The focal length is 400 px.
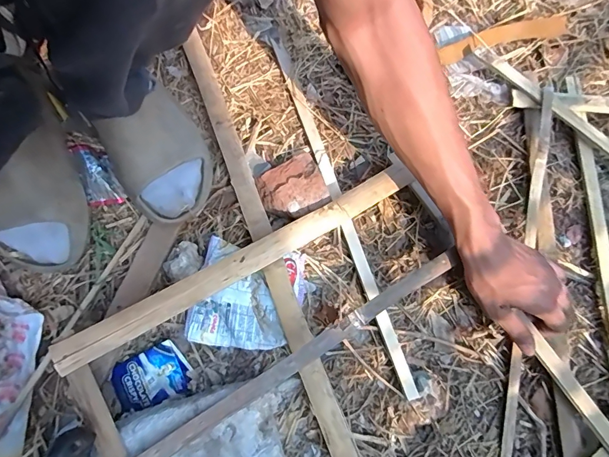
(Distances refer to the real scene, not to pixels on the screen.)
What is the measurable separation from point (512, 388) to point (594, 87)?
42.2cm

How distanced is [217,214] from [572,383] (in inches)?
17.25

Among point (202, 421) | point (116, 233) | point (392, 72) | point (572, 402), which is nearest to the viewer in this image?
point (392, 72)

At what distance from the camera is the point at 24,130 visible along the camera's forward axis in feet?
1.355

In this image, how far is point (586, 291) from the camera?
48.5cm

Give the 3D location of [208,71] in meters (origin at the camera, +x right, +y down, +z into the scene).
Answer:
(-0.126, -0.206, 0.521)

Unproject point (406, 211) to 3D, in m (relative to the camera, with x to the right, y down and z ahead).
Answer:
(0.128, -0.021, 0.501)

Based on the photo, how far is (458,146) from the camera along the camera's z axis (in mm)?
368

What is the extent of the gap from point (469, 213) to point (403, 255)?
0.402 ft

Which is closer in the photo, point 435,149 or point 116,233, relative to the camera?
point 435,149

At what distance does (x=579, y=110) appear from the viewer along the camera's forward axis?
0.521 meters

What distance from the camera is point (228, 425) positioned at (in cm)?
39.3

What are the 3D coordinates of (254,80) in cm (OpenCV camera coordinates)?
(-6.8, -20.1, 54.0)

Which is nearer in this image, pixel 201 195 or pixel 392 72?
pixel 392 72

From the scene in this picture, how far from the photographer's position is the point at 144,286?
458mm

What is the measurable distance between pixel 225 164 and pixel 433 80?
0.279m

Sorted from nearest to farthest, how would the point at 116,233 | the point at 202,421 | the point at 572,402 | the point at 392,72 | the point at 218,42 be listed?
the point at 392,72 < the point at 202,421 < the point at 572,402 < the point at 116,233 < the point at 218,42

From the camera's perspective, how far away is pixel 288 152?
0.513 metres

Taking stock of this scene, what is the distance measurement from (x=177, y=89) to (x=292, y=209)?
24.3cm

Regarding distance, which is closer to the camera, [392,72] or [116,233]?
[392,72]

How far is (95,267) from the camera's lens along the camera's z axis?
47.6cm

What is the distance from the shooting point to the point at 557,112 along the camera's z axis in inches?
19.78

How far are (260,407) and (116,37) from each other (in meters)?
0.343
